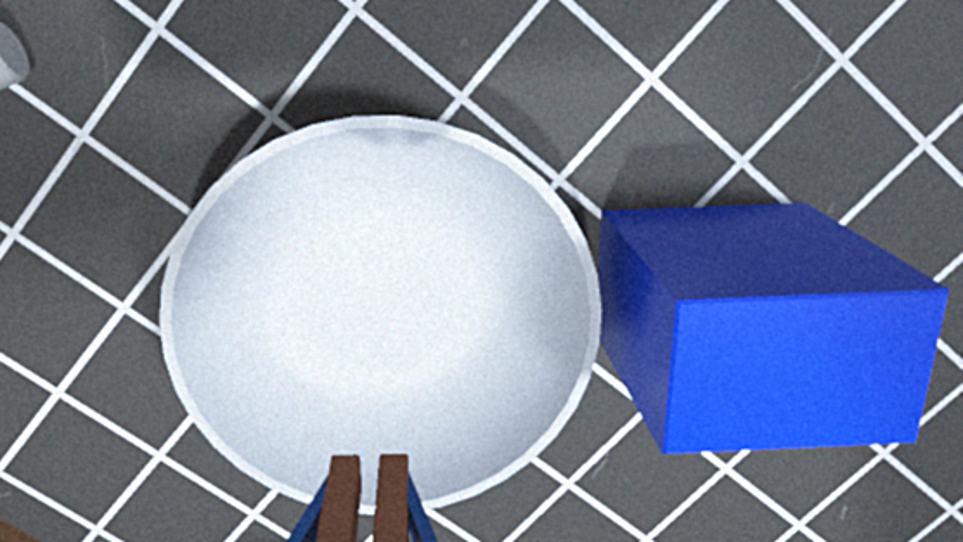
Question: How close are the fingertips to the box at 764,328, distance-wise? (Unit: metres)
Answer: 0.106

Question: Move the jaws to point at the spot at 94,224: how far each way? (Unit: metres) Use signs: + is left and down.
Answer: 0.091, 0.000

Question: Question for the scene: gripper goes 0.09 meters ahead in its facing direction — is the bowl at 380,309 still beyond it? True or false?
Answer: true

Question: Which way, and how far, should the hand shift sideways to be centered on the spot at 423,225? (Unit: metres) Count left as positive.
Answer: -0.009

